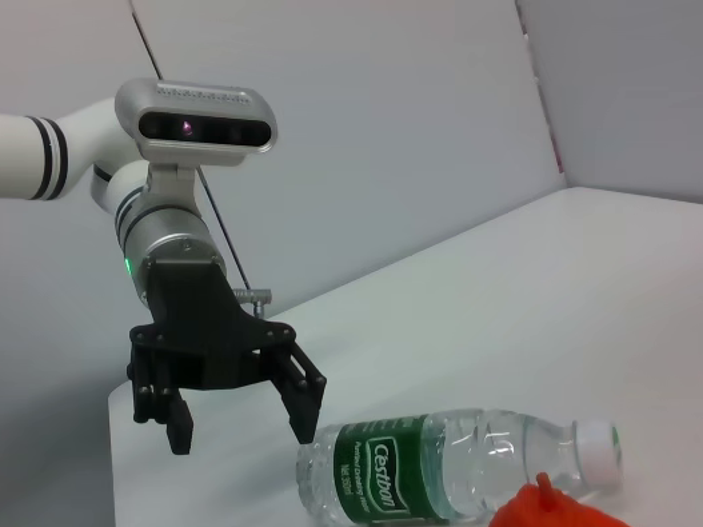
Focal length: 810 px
Q1. Tell me how long the bottle is, end to end. (Unit: mm)
A1. 177 millimetres.

